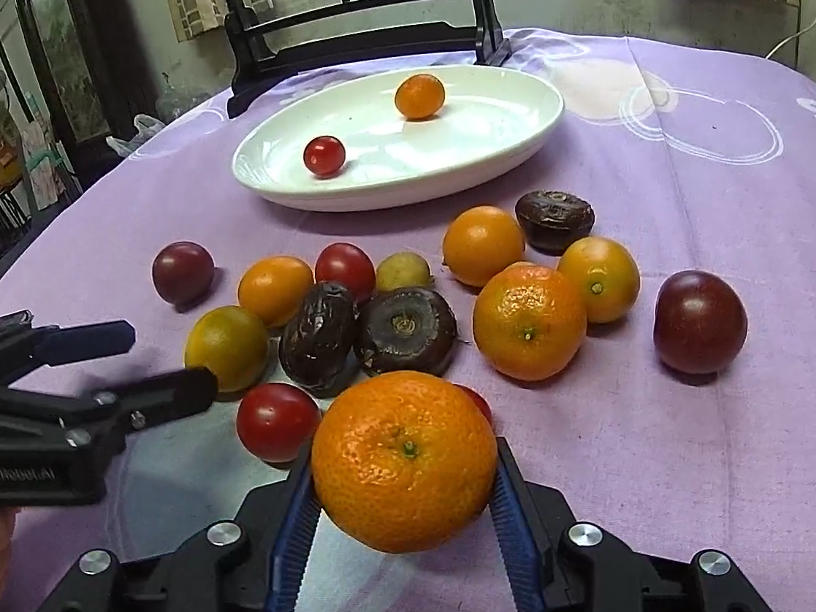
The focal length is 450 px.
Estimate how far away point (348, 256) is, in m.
0.210
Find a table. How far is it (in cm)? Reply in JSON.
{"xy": [770, 496], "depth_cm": 11.4}
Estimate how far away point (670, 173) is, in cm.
24.7
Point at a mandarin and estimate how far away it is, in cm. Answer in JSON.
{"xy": [405, 461], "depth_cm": 9.2}
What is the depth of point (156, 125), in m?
1.061
